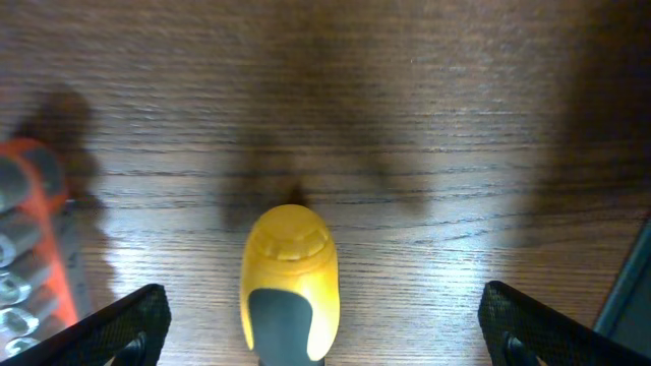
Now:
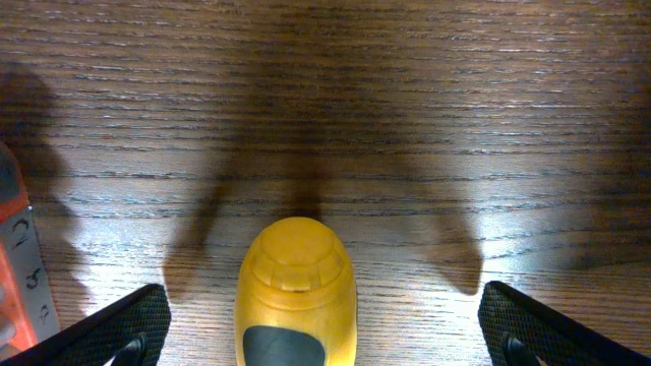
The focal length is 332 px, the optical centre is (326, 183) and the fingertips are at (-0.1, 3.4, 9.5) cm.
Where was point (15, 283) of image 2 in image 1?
[59, 264]
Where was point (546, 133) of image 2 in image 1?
[492, 134]
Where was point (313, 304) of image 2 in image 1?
[302, 270]
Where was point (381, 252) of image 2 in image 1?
[361, 234]
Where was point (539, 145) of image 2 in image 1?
[486, 144]
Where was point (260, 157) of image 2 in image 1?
[259, 157]
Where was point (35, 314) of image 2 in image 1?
[73, 290]
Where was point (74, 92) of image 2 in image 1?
[108, 106]
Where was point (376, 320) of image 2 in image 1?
[359, 293]
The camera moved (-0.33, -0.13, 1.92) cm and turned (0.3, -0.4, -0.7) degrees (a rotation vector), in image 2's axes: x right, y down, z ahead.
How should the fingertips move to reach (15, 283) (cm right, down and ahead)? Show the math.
Same point in image 1: (59, 264)
Lens distortion: small
With the camera's turn undone = (59, 264) rotated by (-0.3, 0.4, 0.7) degrees = (61, 262)
Shift in x = 61 - 15 = 46 px
Pixels from centre = 61 - 326 = -265 px
Depth = (focal length * move right - pixels from centre * move ahead) / shift = (332 * (-0.33) - (-265) * 1.92) / 46 = (-109.56 - (-508.8)) / 46 = 399.24 / 46 = 8.7 cm
Right of the camera = (x - centre x) * depth / focal length = (15 - 326) * 8.7 / 332 = -8.1 cm
Down from the camera = (y - centre y) * depth / focal length = (283 - 183) * 8.7 / 332 = 2.6 cm
From the fingertips = (right, down, depth) - fingertips = (-8.1, 2.6, 8.7) - (-0.1, 3.4, 9.5) = (-8.0, -0.8, -0.8) cm
If I closed now, would that point be between the fingertips? no
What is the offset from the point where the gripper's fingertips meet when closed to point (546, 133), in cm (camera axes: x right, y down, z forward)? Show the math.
Same point in image 1: (492, 134)
Lens distortion: small
With the camera's turn undone = (492, 134) rotated by (-0.3, 0.4, 0.7) degrees = (495, 138)
Shift in x = 495 - 546 = -51 px
Pixels from centre = 495 - 326 = 169 px
Depth = (focal length * move right - pixels from centre * move ahead) / shift = (332 * (-0.33) - 169 * 1.92) / (-51) = (-109.56 - 324.48) / (-51) = -434.04 / (-51) = 8.5 cm
Right of the camera = (x - centre x) * depth / focal length = (546 - 326) * 8.5 / 332 = 5.6 cm
Down from the camera = (y - centre y) * depth / focal length = (133 - 183) * 8.5 / 332 = -1.3 cm
From the fingertips = (right, down, depth) - fingertips = (5.6, -1.3, 8.5) - (-0.1, 3.4, 9.5) = (5.7, -4.7, -1.0) cm
If I closed now, would that point be between the fingertips? no
